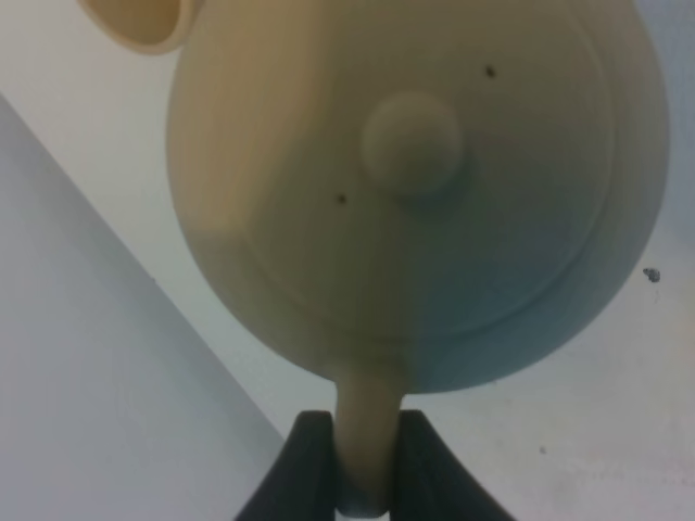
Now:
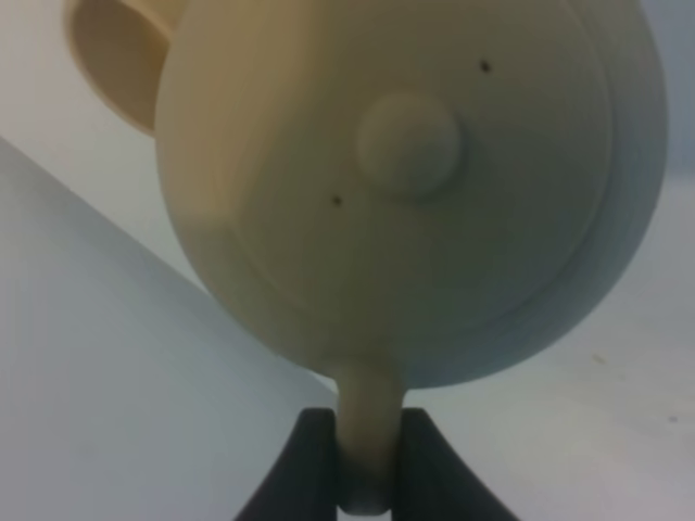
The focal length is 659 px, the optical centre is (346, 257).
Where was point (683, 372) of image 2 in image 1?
[559, 399]
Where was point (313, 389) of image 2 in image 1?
[192, 340]
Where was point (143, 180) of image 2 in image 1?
[72, 75]
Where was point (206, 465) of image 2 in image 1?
[60, 392]
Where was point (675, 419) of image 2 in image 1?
[538, 441]
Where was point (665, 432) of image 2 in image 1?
[524, 451]
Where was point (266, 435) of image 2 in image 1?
[131, 376]
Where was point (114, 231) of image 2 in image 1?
[20, 122]
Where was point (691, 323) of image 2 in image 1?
[582, 355]
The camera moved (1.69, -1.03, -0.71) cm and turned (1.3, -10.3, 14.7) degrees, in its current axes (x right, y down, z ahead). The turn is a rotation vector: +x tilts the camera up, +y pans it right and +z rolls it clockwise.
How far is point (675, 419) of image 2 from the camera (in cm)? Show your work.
In image 1: (538, 441)
Lens distortion: small
Corrected for the turn = (538, 441) rotated by (-1.3, 10.3, -14.7) degrees = (723, 397)
Disparity in x = 723 − 675 = 48 px
Pixels from centre = 723 − 346 = 377 px
Depth = (focal length × move right − pixels from centre × move ahead) / disparity = (659 × 1.69 − 377 × (-0.71)) / 48 = (1113.71 − (-267.67)) / 48 = 1381.38 / 48 = 28.8 cm
